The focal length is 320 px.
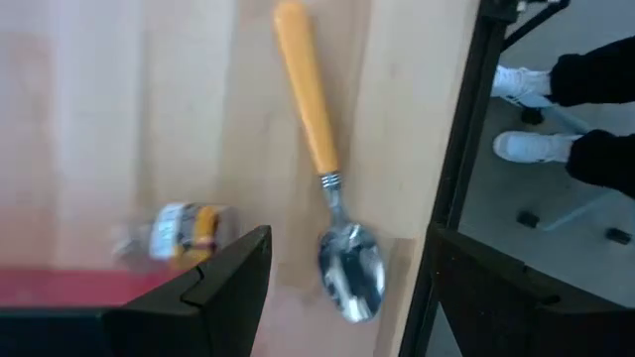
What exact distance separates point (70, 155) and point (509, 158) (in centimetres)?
111.7

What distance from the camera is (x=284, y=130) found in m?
0.193

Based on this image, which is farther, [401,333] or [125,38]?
[401,333]

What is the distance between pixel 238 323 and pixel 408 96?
166mm

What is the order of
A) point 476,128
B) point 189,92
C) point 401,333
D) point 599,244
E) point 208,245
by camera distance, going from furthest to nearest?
point 599,244
point 401,333
point 476,128
point 189,92
point 208,245

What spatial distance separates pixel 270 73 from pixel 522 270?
0.159 metres

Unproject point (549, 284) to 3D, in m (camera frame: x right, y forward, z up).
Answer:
(0.047, 0.065, -0.021)

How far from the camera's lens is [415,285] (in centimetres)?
22.5

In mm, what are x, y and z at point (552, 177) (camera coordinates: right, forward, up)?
(808, 1108, 15)

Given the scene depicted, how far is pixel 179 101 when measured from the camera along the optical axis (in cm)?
18.4

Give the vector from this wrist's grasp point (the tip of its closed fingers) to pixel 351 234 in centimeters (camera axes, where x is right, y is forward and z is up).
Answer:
(0.9, 9.1, -1.4)

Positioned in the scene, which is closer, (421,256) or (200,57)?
(200,57)

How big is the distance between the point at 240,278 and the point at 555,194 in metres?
1.352

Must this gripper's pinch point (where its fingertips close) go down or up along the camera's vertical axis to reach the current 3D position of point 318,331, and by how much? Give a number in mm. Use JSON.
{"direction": "down", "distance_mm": 86}

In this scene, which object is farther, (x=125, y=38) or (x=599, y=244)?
(x=599, y=244)

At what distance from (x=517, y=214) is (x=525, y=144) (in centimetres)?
29.2

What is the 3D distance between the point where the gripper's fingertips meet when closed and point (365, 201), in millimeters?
101

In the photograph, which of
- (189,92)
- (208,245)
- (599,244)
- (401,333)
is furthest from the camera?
(599,244)

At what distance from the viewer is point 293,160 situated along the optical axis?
0.198 metres

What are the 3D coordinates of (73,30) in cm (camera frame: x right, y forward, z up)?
(-13.2, 17.0, 8.1)

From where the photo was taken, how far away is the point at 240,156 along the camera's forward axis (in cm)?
19.4

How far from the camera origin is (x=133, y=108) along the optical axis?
182 millimetres

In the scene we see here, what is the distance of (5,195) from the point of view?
0.604 ft

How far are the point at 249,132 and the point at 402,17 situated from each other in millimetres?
112

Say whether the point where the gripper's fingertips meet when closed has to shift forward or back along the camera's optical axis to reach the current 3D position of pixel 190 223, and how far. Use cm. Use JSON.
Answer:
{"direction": "forward", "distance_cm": 5.5}

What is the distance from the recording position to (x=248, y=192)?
0.652ft

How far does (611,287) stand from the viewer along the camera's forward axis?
1.261 metres
